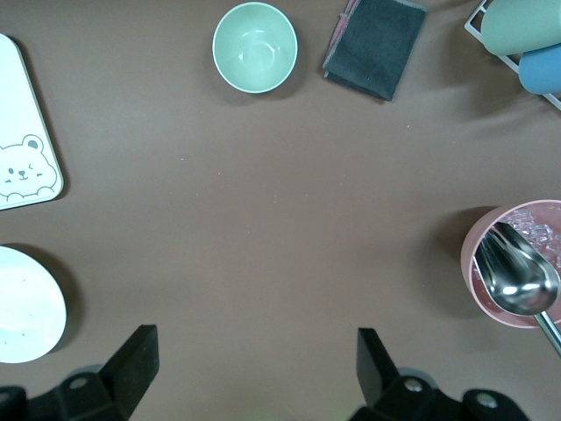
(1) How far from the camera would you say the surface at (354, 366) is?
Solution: 0.636 meters.
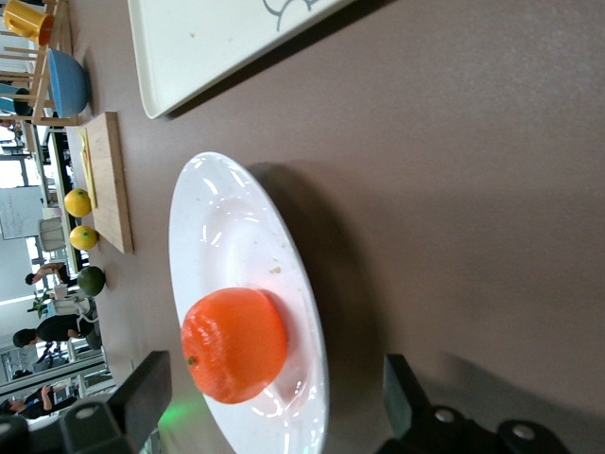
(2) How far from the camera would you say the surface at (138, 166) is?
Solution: 0.528 meters.
